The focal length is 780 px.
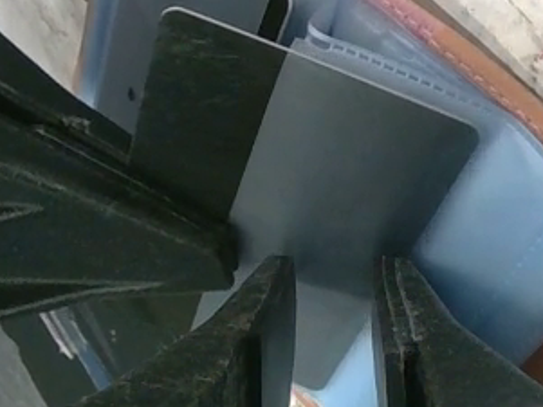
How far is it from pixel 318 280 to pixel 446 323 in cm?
5.2

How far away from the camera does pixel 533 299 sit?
0.411ft

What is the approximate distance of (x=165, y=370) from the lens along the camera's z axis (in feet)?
0.307

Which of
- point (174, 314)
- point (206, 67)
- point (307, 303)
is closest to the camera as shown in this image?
point (206, 67)

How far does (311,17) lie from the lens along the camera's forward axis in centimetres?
14.0

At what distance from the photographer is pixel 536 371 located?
13.2 centimetres

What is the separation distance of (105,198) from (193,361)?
5.4 cm

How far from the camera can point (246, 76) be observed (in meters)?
0.130

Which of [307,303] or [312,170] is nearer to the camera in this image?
[312,170]

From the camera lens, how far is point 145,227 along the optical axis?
5.65 inches

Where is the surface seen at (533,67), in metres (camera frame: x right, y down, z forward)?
(0.041, -0.021, 0.118)

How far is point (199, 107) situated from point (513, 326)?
6.5cm

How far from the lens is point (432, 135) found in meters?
0.127

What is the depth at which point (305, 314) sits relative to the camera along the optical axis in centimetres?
16.1

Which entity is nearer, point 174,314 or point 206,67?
point 206,67

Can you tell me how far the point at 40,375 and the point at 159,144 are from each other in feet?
0.764

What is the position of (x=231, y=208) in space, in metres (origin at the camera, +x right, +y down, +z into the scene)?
(-0.007, 0.001, 0.147)

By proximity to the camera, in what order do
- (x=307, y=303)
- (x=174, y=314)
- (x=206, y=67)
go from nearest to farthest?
(x=206, y=67) < (x=307, y=303) < (x=174, y=314)

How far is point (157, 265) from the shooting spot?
5.94 inches

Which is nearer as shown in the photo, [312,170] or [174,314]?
[312,170]

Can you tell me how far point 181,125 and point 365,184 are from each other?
3.3cm

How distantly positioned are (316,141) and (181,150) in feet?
0.078

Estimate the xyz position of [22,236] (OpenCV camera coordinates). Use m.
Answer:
(-0.045, 0.006, 0.151)
